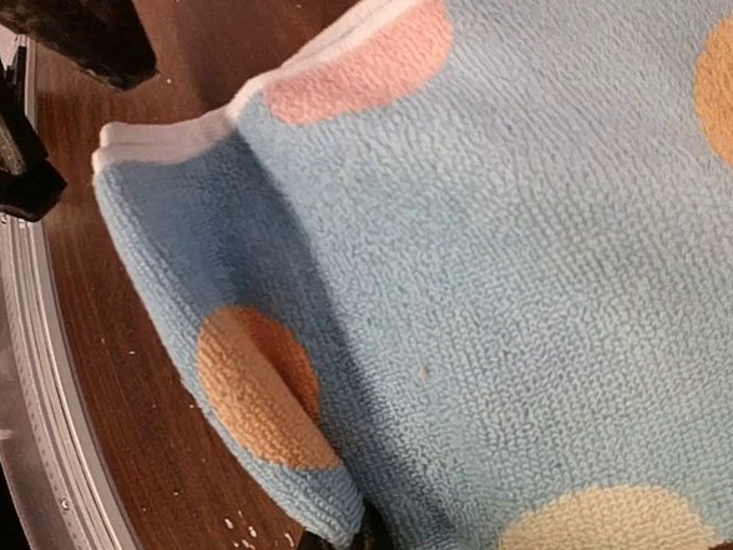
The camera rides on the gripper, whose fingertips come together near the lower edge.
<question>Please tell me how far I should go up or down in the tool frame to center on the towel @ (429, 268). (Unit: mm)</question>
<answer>61 mm up</answer>
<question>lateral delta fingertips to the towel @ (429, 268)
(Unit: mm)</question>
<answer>15 mm right</answer>
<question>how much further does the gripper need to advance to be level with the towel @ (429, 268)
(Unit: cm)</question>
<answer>1.0 cm</answer>
